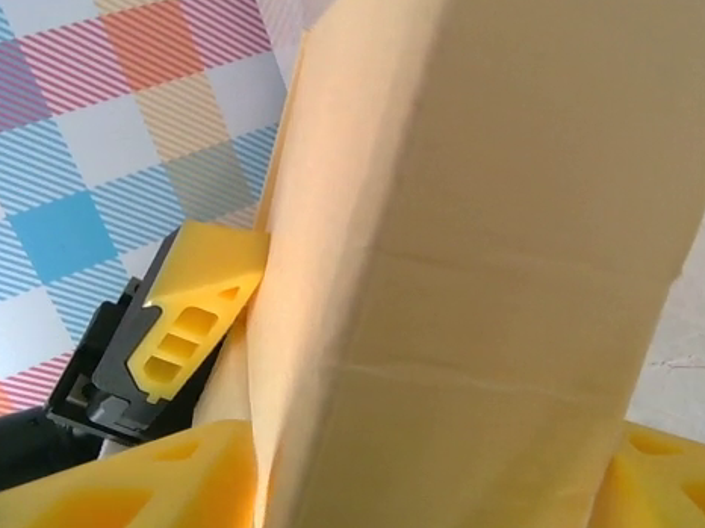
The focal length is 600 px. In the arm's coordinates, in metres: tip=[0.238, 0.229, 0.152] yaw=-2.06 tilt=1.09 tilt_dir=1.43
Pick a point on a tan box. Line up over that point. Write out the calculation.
Tan box: at (509, 123)
Where the gripper would land: right of the picture
Error right in the picture ≈ -0.001 m
Error up in the picture ≈ 0.055 m
Picture right, in the arm's axes = (cos(yaw), sin(yaw)) = (cos(-2.06), sin(-2.06)) = (-0.470, -0.883)
Picture up, in the arm's axes = (-sin(yaw), cos(yaw)) = (0.883, -0.470)
Move = error right * picture right + error up * picture up = -0.001 * (-0.470, -0.883) + 0.055 * (0.883, -0.470) = (0.049, -0.025) m
Goal = tip + move = (0.238, 0.229) + (0.049, -0.025) = (0.287, 0.204) m
Length of the move = sqrt(0.049^2 + (-0.025)^2) = 0.055 m
Already lined up (within 0.02 m)? 0.055 >= 0.02, so no
